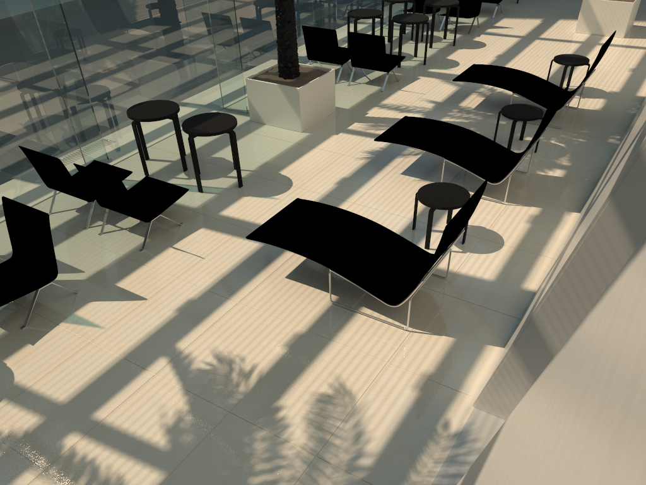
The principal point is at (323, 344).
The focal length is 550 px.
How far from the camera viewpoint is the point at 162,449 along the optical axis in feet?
13.6

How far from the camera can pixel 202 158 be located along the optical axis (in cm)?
784

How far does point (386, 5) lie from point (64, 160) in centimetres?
879

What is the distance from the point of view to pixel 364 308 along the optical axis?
5.29 meters

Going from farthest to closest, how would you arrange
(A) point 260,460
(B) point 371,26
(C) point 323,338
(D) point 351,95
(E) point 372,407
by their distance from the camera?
(B) point 371,26
(D) point 351,95
(C) point 323,338
(E) point 372,407
(A) point 260,460

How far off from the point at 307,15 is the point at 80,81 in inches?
217

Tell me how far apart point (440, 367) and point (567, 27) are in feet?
37.6

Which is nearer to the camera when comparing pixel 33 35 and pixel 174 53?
pixel 33 35

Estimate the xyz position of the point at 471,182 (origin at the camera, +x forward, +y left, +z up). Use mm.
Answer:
(7084, -1914, 2086)

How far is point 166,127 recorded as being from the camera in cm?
835

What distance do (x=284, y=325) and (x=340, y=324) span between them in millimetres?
530

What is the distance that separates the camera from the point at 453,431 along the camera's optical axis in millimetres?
4187

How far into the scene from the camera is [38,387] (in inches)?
183

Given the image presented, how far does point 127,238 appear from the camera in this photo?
634cm

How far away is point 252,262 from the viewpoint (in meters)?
5.91

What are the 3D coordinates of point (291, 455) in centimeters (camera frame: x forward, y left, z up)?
(406, 24, -82)

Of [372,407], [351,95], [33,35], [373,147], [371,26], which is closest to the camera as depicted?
[372,407]

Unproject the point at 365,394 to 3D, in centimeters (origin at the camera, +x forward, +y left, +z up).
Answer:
(448, -35, -40)

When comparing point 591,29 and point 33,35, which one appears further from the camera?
point 591,29

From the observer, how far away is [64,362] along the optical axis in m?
4.86

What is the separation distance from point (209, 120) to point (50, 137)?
199 centimetres

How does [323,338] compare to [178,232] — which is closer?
[323,338]

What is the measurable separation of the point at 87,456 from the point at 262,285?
2374 mm
